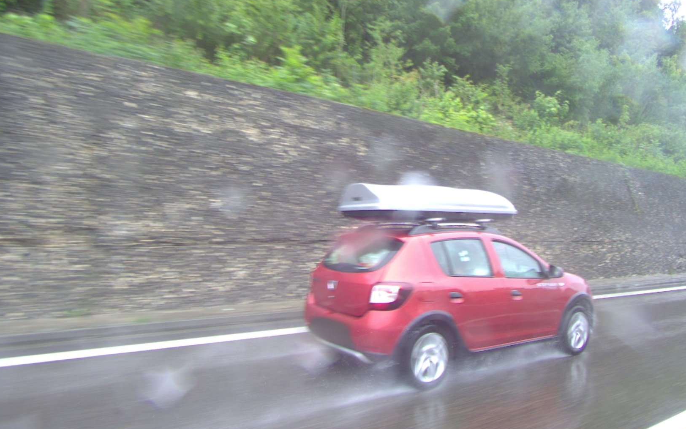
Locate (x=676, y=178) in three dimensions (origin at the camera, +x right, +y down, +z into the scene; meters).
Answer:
(15.39, -1.57, 20.04)

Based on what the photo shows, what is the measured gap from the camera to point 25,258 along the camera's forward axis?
5.60 meters

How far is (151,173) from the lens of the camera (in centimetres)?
682

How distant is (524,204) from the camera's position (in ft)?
41.1

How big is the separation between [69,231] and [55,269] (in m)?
0.57

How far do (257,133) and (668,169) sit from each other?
2066 cm

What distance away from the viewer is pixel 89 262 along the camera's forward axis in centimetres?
598

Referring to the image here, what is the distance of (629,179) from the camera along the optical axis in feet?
56.4

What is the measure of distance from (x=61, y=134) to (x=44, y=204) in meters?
1.12

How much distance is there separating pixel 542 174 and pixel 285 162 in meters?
9.10

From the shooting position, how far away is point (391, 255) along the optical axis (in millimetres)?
3780

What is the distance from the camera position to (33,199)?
19.2ft

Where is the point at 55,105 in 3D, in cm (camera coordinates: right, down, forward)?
(-446, -163, 630)

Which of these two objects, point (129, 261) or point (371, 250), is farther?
point (129, 261)

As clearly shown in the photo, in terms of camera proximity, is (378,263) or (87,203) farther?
(87,203)

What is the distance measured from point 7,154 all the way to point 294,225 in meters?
5.05

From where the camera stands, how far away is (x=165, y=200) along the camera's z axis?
6792mm

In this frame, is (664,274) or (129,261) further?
(664,274)

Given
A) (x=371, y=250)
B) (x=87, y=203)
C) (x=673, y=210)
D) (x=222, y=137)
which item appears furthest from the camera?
(x=673, y=210)

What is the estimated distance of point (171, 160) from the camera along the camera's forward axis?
7.10m

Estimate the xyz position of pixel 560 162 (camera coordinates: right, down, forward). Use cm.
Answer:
(732, -167, 1446)

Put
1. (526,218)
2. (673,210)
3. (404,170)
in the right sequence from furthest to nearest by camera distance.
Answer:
1. (673,210)
2. (526,218)
3. (404,170)

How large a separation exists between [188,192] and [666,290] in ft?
41.2
